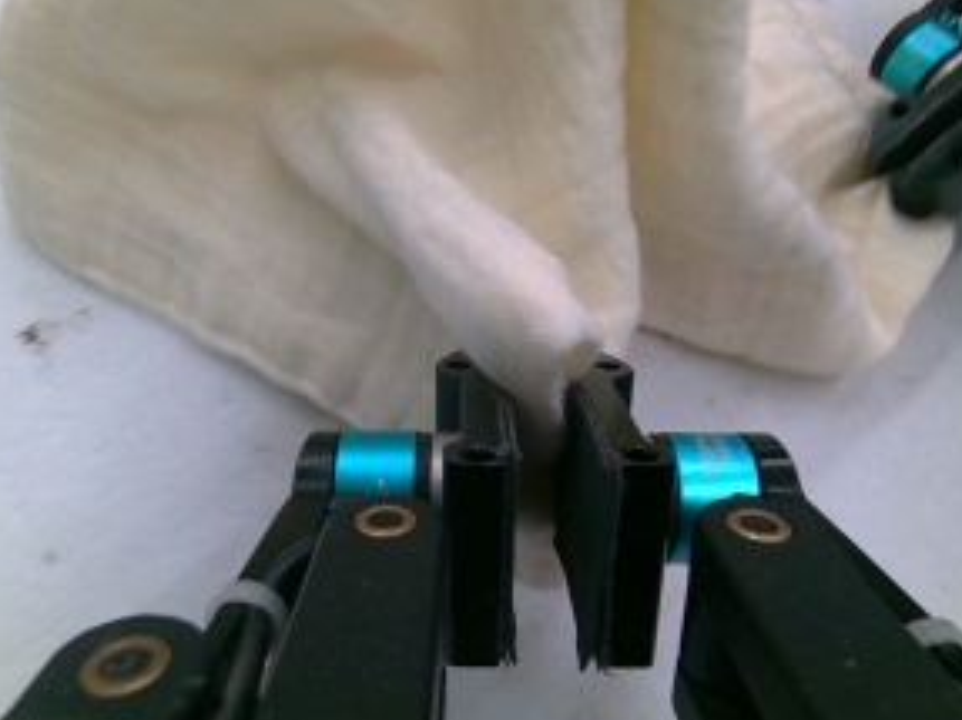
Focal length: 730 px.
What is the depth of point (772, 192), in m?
0.113
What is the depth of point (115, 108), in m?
0.120
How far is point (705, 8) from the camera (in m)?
0.093
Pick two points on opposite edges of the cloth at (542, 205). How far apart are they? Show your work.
Real size ≈ 18.3 cm
Endpoints: (11, 205), (889, 205)
Size in pixels = 889 - 11 = 878 px
